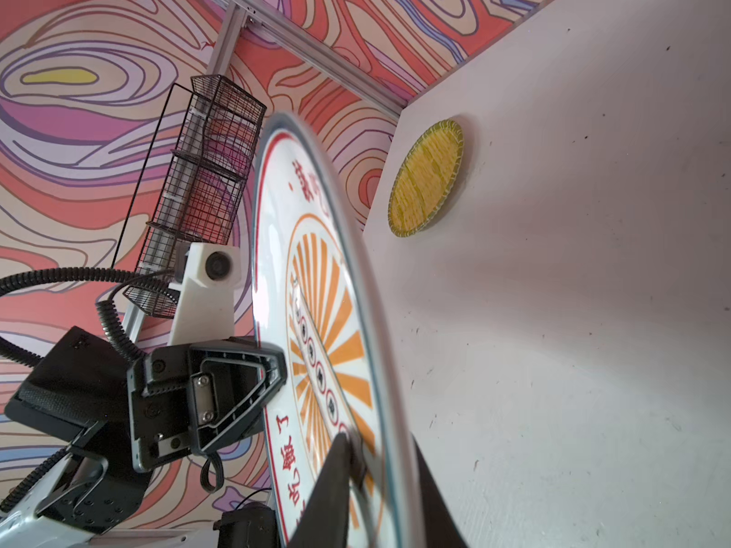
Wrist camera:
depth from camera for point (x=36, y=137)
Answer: 20.2 inches.
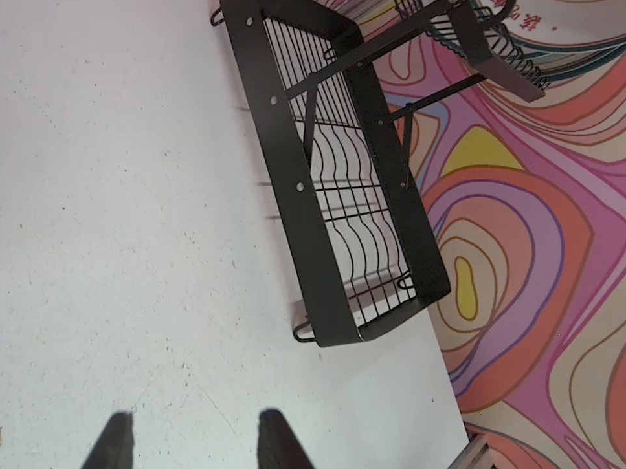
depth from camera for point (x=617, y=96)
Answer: 27.3 inches.
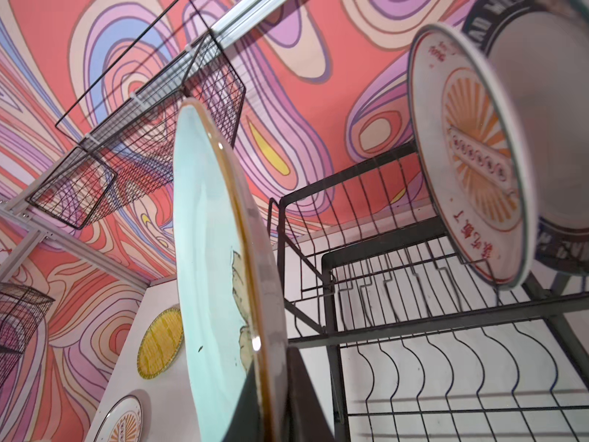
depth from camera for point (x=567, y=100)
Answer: 6.9 inches.
